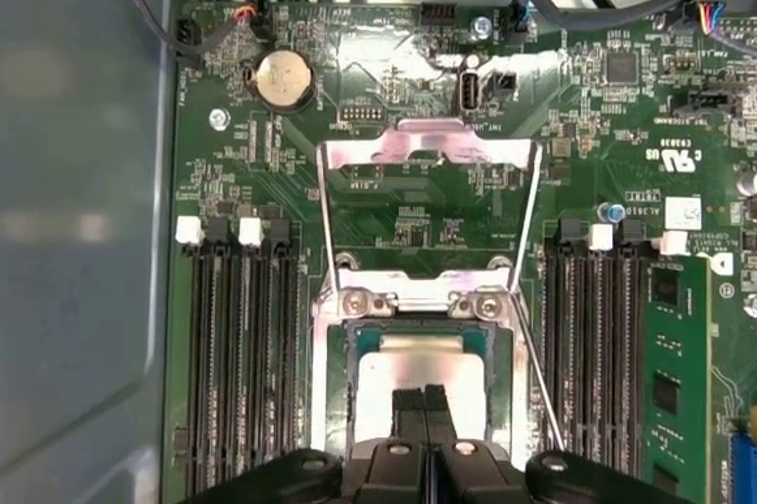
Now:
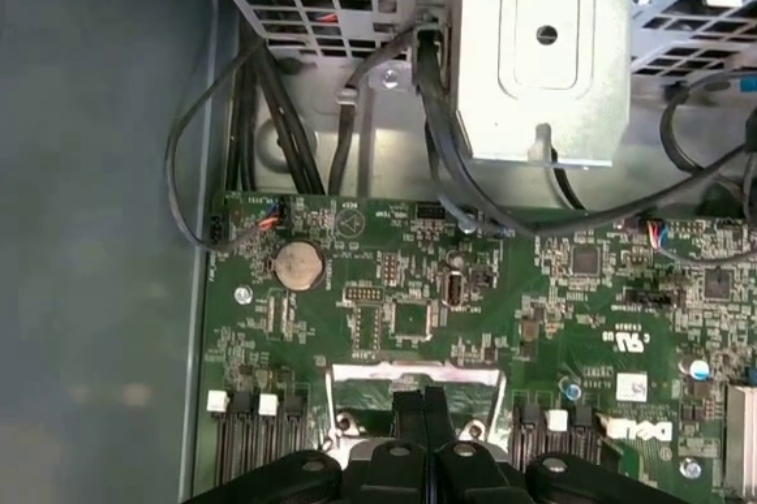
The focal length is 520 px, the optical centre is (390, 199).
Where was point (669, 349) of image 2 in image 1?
[725, 167]
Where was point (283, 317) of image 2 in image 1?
[267, 144]
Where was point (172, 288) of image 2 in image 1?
[129, 86]
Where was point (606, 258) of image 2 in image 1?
[646, 64]
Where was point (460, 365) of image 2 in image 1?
[479, 191]
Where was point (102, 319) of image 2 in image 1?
[20, 44]
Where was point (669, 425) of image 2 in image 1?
[729, 256]
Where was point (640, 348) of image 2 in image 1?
[691, 167]
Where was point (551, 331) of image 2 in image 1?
[586, 149]
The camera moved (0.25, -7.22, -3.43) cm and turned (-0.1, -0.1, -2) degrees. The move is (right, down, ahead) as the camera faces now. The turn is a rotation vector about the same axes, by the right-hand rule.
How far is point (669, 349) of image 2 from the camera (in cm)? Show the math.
Same point in image 1: (725, 167)
Lens distortion: small
Corrected for the turn = (725, 167) rotated by (0.1, 0.1, 2) degrees = (727, 178)
Shift in y = 178 − 349 = -171 px
Pixels from centre = 178 − 199 = -21 px
Depth = (focal length × move down − pixels from centre × move ahead) ÷ shift = (520 × (-7.22) − (-21) × (-3.43)) ÷ (-171) = (-3754.4 − 72.03) ÷ (-171) = -3826.43 ÷ (-171) = 22.4 cm
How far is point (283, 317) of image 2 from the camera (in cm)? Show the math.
Same point in image 1: (267, 144)
Lens distortion: small
Corrected for the turn = (267, 144) rotated by (0.1, 0.1, 2) degrees = (270, 139)
Shift in y = 139 − 317 = -178 px
Pixels from centre = 139 − 199 = -60 px
Depth = (focal length × move down − pixels from centre × move ahead) ÷ shift = (520 × (-7.22) − (-60) × (-3.43)) ÷ (-178) = (-3754.4 − 205.8) ÷ (-178) = -3960.2 ÷ (-178) = 22.2 cm
